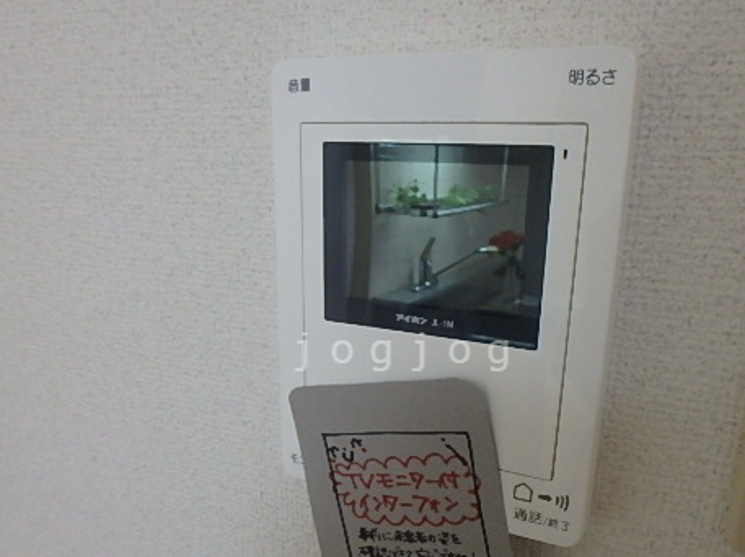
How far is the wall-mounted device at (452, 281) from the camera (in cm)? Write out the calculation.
Opposite edges: (543, 48), (546, 544)
Physical span ≈ 19.4 cm
Span in the image = sqrt((546 - 543)^2 + (544 - 48)^2) = 496 px
Focal length ≈ 630 px
Distance = focal length * physical span / span in the image = 630 * 19.4 / 496 = 24.6 cm
